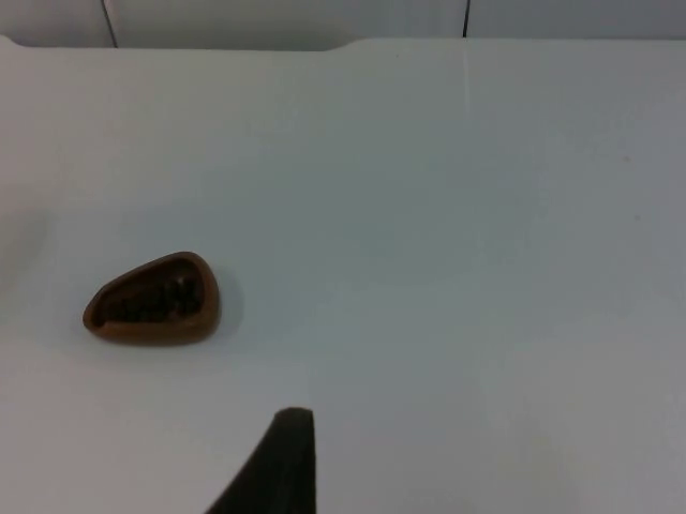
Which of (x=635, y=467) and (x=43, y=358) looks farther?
(x=43, y=358)

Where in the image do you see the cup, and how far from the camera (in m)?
[153, 299], 0.478 m

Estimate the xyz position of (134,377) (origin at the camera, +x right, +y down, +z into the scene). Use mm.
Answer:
(-143, 71, 454)

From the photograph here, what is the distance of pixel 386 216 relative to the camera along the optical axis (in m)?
0.550

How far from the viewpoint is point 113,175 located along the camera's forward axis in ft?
1.941

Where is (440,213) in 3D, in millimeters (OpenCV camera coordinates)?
(83, -53, 552)

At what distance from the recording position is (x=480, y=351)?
1.512 feet

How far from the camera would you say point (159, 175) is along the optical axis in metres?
0.590

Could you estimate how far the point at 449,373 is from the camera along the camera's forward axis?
450 millimetres

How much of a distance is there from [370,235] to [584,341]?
18.3 cm

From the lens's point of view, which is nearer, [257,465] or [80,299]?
[257,465]

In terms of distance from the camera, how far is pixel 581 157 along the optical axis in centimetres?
59.4

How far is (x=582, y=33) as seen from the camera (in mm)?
723

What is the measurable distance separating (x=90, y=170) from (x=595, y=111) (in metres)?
0.478

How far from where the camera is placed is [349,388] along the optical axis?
444mm

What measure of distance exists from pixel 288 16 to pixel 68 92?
0.247 m

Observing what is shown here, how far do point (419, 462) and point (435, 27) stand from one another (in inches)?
19.84

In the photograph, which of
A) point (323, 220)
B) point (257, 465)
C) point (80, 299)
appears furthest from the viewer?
point (323, 220)
